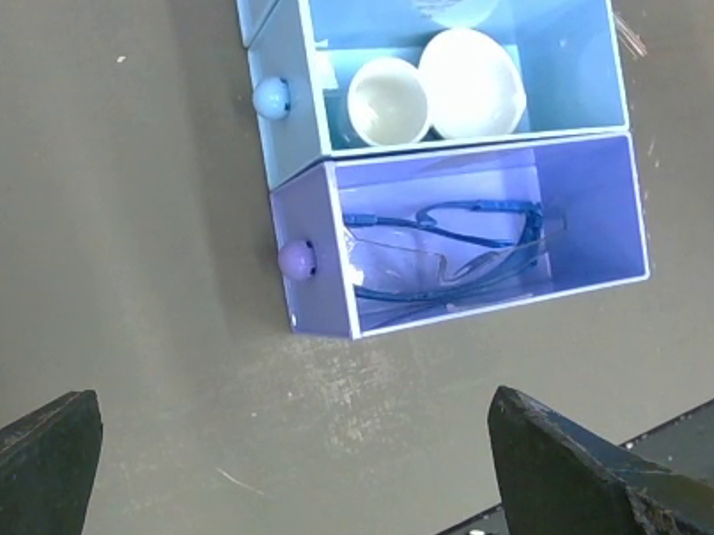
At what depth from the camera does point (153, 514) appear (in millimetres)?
316

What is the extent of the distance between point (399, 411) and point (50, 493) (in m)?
0.276

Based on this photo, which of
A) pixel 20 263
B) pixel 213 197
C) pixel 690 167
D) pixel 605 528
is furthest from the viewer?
pixel 690 167

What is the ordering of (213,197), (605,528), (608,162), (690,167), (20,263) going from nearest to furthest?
(605,528), (20,263), (213,197), (608,162), (690,167)

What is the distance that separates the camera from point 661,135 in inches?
18.52

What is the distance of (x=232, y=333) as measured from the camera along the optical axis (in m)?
0.341

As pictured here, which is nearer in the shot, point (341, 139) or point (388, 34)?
point (341, 139)

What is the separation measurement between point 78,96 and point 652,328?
1.195ft

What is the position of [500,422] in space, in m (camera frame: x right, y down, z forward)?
(0.029, 0.032, 0.143)

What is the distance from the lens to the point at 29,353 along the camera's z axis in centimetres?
30.1

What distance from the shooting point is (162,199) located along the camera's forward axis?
13.12 inches

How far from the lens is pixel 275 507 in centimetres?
34.2

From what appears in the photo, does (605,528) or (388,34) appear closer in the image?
(605,528)

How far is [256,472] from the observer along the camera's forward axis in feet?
1.113

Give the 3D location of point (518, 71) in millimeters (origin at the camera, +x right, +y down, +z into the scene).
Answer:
(91, -111, 415)

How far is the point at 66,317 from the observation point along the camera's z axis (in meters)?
0.309

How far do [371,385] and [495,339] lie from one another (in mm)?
82

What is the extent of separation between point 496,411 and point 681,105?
40.2 centimetres

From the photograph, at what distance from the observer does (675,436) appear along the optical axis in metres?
0.453

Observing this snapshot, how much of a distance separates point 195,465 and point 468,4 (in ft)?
0.860

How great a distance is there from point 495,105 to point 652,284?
16.4 centimetres

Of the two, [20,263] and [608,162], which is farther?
[608,162]

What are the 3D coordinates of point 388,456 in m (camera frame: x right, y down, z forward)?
(0.017, 0.102, 0.370)
